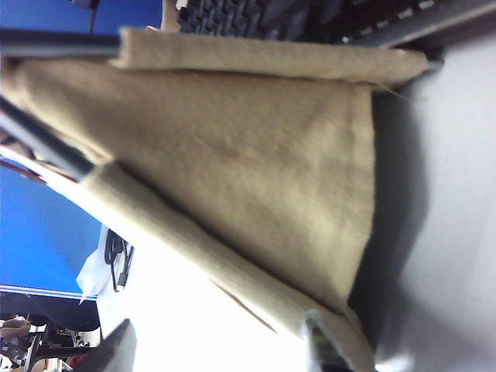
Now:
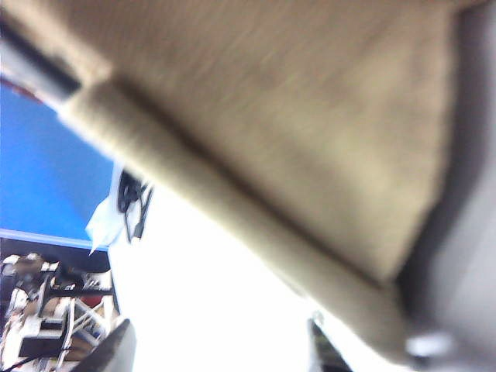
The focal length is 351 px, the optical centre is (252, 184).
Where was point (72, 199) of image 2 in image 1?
[64, 254]
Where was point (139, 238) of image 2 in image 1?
[124, 286]
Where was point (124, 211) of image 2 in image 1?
[111, 263]
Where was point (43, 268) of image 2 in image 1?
[30, 330]
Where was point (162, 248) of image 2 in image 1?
[143, 291]
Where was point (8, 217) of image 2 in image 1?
[5, 273]
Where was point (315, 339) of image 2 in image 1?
on the gripper
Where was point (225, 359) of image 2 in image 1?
out of view
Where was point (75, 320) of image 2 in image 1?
out of view
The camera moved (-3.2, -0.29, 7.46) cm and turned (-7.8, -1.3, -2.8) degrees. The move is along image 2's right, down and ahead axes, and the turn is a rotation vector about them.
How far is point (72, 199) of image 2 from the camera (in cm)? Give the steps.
In image 1: (64, 254)
Lens distortion: small
With the camera's turn undone = (64, 254) rotated by (7.8, 1.3, 2.8) degrees = (75, 196)
Shift in x = 75 − 72 = 3 px, too small to triangulate
Depth by eye ≈ 55.0 cm
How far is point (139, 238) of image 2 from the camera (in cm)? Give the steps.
In image 1: (124, 286)
Lens distortion: small
With the camera's turn undone = (124, 286) rotated by (7.8, 1.3, 2.8) degrees = (133, 229)
Shift in y = 229 − 238 = -9 px, too small to triangulate
Depth by eye ≈ 42.8 cm
